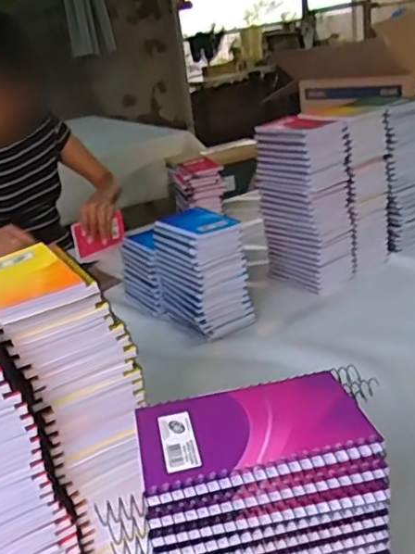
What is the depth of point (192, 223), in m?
0.916
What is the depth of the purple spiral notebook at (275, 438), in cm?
33.6
